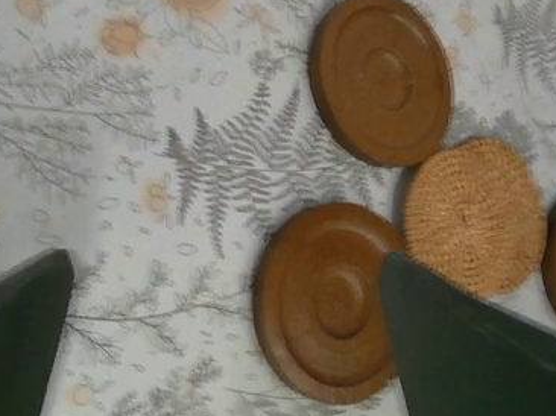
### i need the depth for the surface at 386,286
149 mm

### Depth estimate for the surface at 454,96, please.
408 mm

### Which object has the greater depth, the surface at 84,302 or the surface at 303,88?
the surface at 303,88

